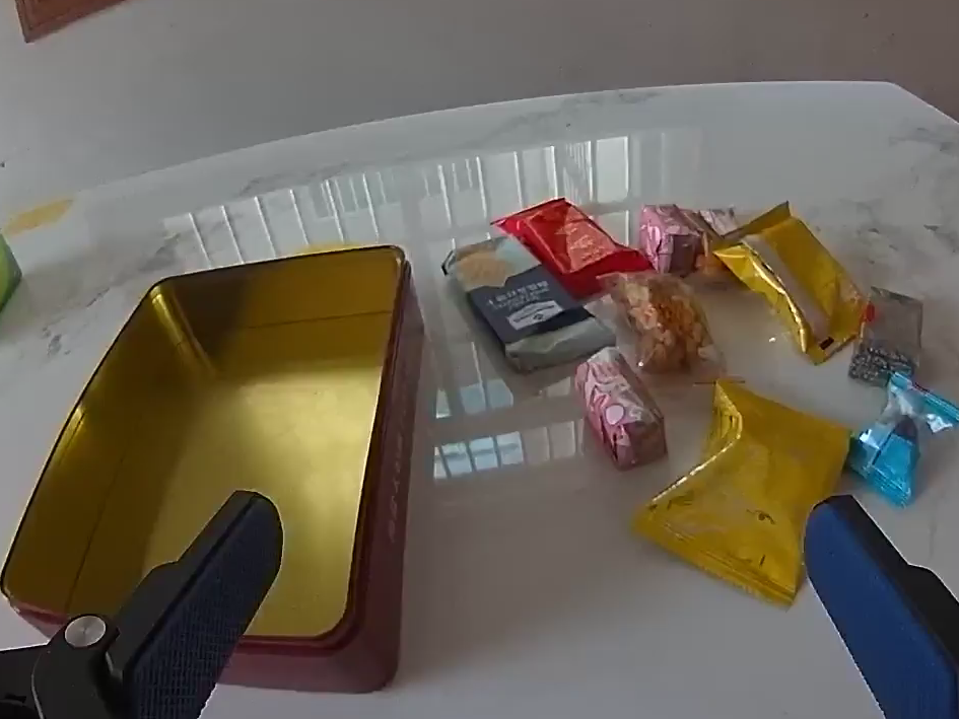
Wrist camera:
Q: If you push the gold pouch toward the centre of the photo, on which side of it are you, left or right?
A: right
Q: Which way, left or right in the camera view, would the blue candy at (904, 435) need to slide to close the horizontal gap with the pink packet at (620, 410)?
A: left
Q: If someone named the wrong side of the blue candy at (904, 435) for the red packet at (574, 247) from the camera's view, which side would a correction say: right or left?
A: left
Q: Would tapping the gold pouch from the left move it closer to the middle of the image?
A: no
